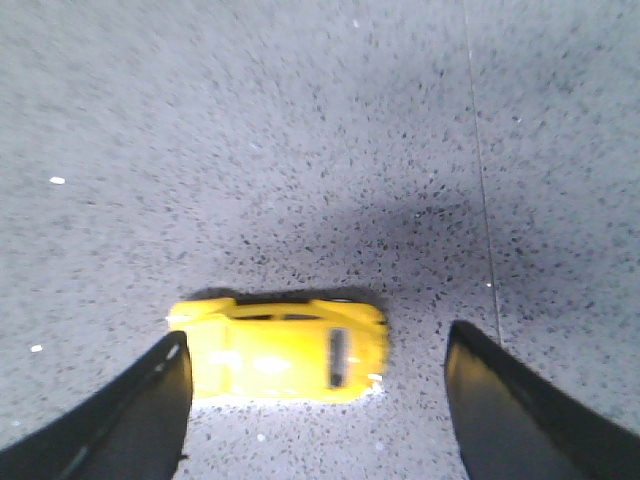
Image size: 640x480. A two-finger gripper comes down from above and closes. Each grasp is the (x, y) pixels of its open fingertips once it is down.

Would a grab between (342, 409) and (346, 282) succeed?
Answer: Yes

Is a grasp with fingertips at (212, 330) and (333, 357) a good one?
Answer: No

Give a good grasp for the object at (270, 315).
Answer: [[269, 407], [274, 280]]

